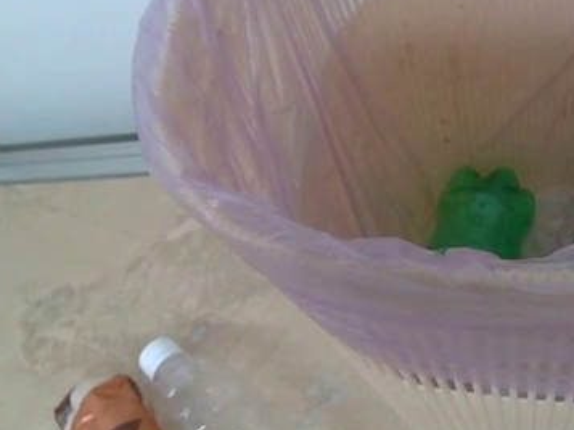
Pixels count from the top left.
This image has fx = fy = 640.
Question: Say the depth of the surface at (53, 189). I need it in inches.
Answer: 24.8 in

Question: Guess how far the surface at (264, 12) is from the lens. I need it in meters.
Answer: 0.228 m

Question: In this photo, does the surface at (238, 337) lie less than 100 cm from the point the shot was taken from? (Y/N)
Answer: Y

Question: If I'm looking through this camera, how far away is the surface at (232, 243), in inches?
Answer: 5.5 in

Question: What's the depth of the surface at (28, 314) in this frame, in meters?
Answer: 0.551 m

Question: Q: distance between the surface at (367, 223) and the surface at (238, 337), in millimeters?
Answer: 173 mm

